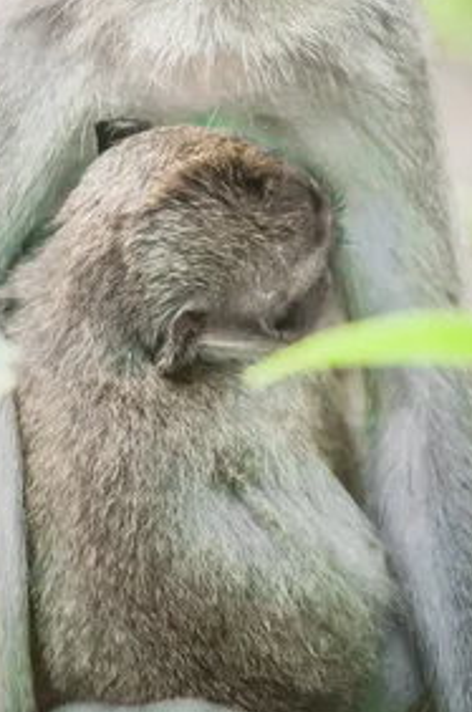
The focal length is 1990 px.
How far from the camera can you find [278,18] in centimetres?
428

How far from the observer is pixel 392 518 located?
4.56 metres

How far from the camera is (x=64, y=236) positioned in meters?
4.14

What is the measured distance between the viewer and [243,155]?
163 inches

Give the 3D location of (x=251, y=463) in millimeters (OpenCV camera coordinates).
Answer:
(31, 222, 4152)

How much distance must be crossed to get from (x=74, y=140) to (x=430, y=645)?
4.49 ft

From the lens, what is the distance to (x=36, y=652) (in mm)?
4231

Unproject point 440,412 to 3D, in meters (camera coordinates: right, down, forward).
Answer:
(0.46, 0.13, 4.48)

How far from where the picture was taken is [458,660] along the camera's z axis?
441 centimetres

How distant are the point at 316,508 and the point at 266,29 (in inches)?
40.9

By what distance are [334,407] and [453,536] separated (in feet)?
1.32

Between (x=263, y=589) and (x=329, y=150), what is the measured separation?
3.28 ft

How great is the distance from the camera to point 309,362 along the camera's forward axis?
2296 millimetres

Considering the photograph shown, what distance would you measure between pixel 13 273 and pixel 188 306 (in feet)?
1.72

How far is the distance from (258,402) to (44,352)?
0.46 meters

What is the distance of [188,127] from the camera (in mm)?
4216

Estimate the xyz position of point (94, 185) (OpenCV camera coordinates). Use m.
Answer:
(-0.29, -0.35, 4.12)

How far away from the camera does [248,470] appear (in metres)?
4.15
